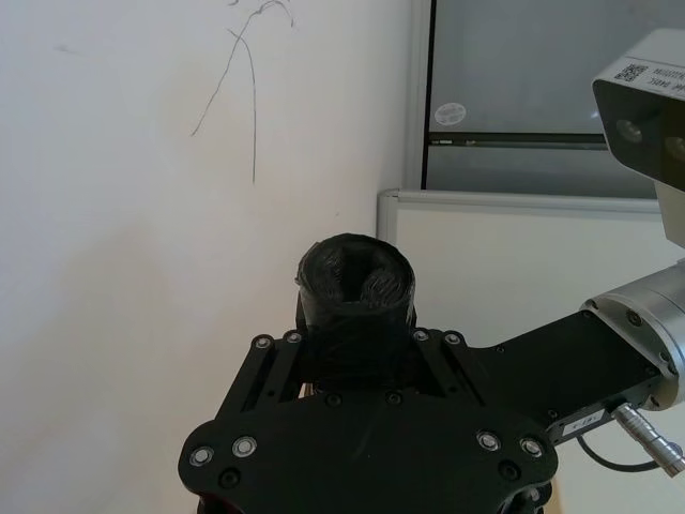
- Depth of the spot at (228, 475) from the viewer in cm? Number only.
= 10.7
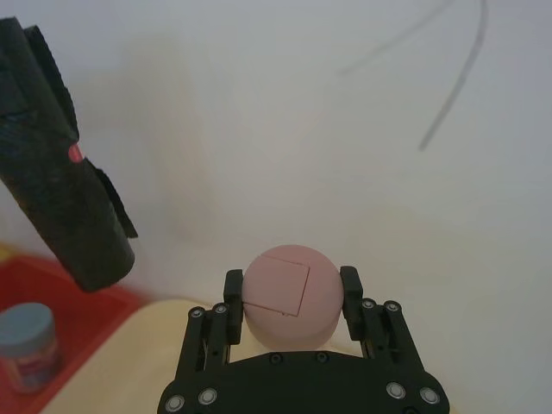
- Depth of the spot at (203, 69) from the viewer in cm? Number only.
= 27.7
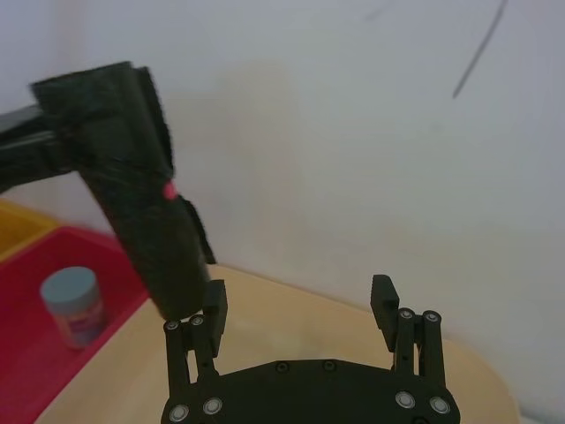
- Depth of the spot at (231, 345) from the viewer in cm? Number only.
= 39.0
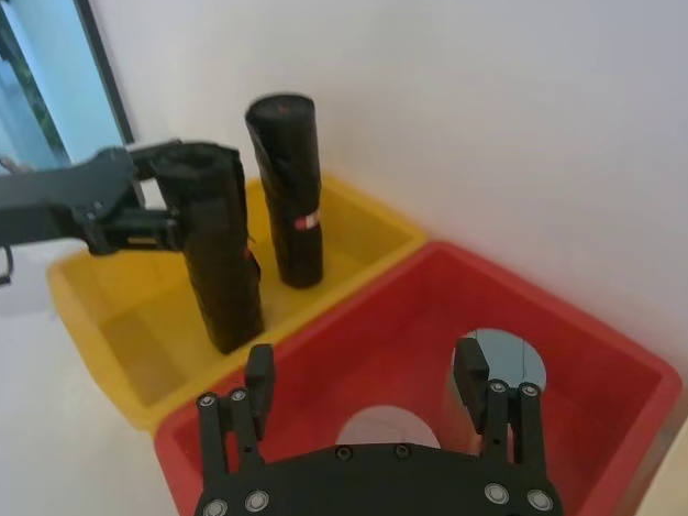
- Depth of the spot at (71, 474) from the viewer in cm? Number only.
= 27.3
